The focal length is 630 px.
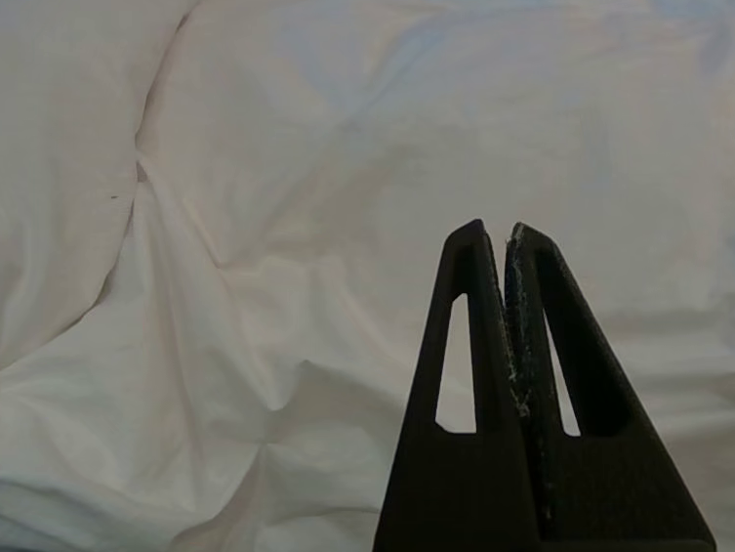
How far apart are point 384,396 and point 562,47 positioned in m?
0.285

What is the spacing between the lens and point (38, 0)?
0.429m

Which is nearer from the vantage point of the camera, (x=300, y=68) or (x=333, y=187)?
(x=333, y=187)

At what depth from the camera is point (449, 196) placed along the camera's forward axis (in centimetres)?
40.8

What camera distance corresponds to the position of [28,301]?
35.7 cm

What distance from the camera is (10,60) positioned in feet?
1.293

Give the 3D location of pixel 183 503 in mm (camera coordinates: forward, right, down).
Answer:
(353, -96, 121)

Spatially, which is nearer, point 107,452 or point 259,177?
point 107,452

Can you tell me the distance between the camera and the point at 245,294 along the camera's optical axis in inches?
16.24

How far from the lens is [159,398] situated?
36.8 cm

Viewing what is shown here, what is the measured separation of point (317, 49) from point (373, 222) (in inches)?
6.89

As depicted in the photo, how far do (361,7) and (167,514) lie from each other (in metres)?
0.432

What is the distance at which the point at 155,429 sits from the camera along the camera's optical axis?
0.361 meters

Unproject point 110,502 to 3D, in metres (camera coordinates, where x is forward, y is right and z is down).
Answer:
(0.333, -0.126, 0.112)

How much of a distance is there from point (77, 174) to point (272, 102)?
0.146 m

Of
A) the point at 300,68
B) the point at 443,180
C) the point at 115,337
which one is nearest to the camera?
the point at 115,337

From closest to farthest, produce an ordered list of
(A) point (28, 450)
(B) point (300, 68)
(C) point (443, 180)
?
(A) point (28, 450) < (C) point (443, 180) < (B) point (300, 68)

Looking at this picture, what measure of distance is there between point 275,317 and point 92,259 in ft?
0.358

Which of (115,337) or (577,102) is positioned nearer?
(115,337)

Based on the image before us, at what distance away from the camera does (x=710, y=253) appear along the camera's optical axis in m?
0.364

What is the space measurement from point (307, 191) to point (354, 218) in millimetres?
37

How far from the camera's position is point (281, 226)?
429 mm

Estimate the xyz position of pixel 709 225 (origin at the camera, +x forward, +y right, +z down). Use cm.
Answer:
(36.9, 21.5, -3.2)
